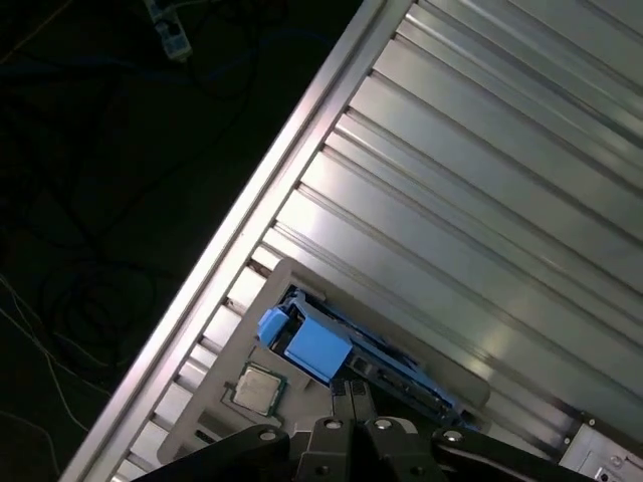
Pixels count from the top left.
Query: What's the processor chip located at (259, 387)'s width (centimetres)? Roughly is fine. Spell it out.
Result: Four centimetres
